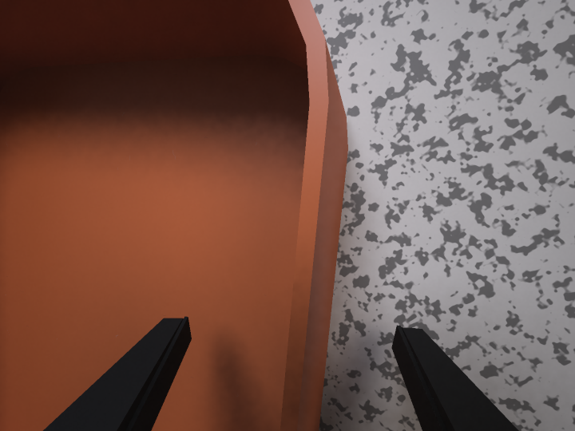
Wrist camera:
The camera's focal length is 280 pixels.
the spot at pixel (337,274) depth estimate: 86 mm
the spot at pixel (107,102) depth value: 103 mm
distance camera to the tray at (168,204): 98 mm
